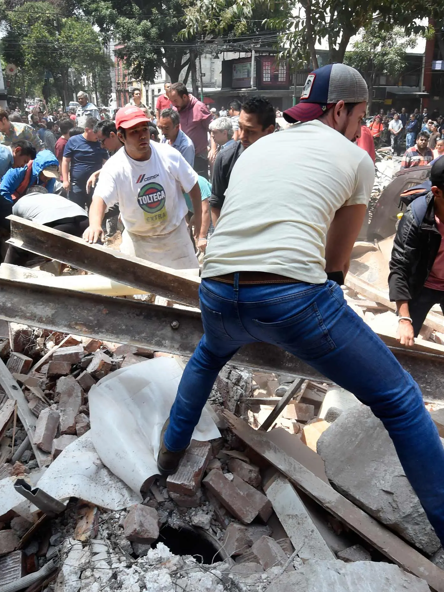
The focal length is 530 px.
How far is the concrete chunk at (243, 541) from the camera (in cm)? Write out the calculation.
Edges: (227, 554), (266, 526)
Real size: about 20.3 cm
Size in pixels = sqrt((266 - 227)^2 + (554 - 526)^2) = 48 px
Distance from the camera = focal length * real size / size in pixels = 530 * 20.3 / 48 = 224.1 cm
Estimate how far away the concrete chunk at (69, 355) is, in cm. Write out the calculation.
Edges: (51, 358), (86, 352)
Real size: about 22.3 cm
Size in pixels = sqrt((86 - 51)^2 + (358 - 352)^2) = 36 px
Distance from the camera = focal length * real size / size in pixels = 530 * 22.3 / 36 = 328.3 cm
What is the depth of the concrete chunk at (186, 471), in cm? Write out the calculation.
Edges: (200, 441), (178, 493)
Real size: about 24.6 cm
Size in pixels = sqrt((200 - 178)^2 + (493 - 441)^2) = 56 px
Distance from the camera = focal length * real size / size in pixels = 530 * 24.6 / 56 = 232.8 cm
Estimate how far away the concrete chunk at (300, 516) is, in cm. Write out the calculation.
Edges: (273, 477), (323, 559)
Real size: about 40.3 cm
Size in pixels = sqrt((323 - 273)^2 + (559 - 477)^2) = 96 px
Distance from the camera = focal length * real size / size in pixels = 530 * 40.3 / 96 = 222.5 cm
